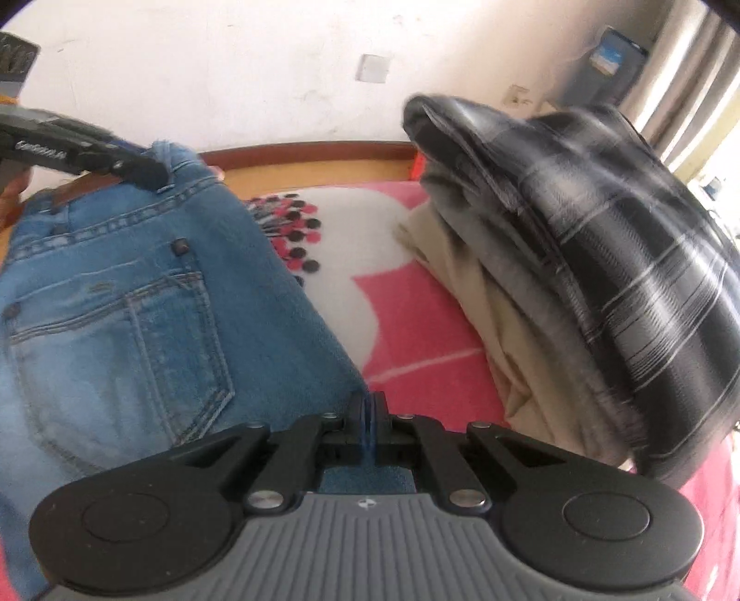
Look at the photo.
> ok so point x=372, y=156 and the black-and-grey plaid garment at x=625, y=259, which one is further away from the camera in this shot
point x=372, y=156
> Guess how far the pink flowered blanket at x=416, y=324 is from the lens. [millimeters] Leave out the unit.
203
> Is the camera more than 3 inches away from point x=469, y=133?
Yes
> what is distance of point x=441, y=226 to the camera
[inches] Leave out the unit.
8
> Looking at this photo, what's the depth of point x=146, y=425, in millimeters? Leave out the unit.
123
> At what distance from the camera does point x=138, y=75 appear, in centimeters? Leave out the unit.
53
